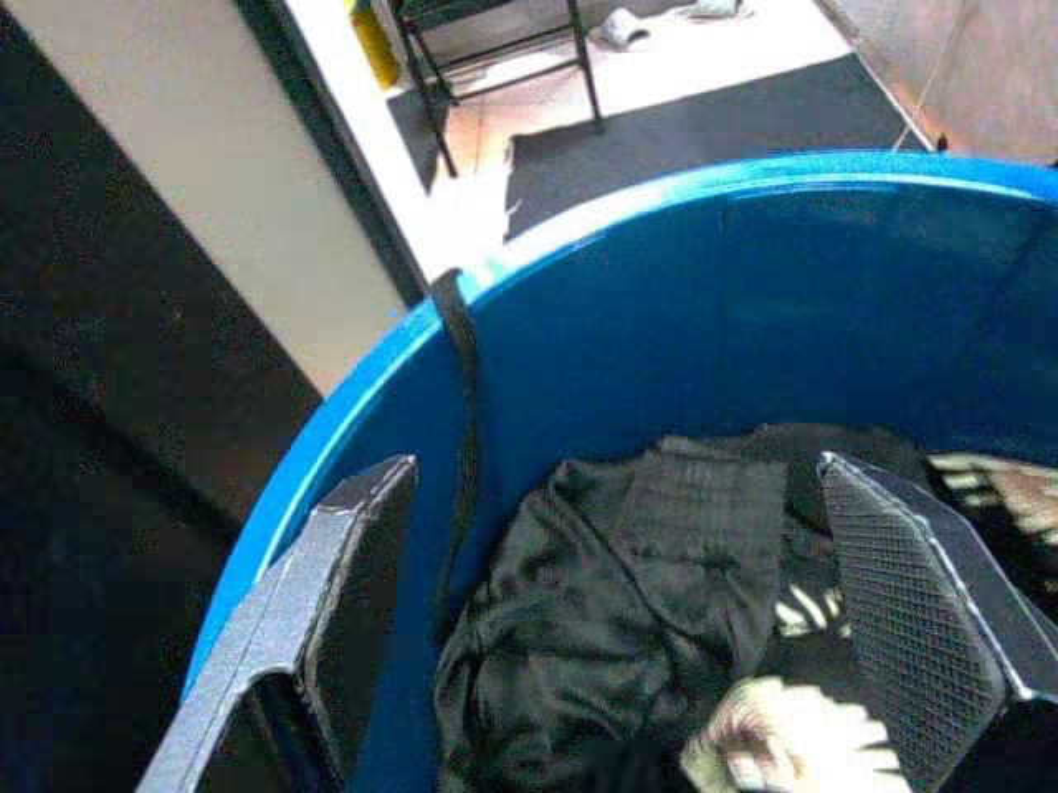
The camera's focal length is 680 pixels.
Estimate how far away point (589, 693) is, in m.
0.258
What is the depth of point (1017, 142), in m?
0.916
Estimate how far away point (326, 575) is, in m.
0.077
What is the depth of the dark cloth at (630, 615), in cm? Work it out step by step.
True size ≈ 12.2 cm
Endpoints: (462, 615), (772, 615)
Size in pixels = 772 − 462 = 310 px
Distance from the camera = focal length × true size ÷ size in pixels = 680 × 12.2 ÷ 310 = 26.8 cm
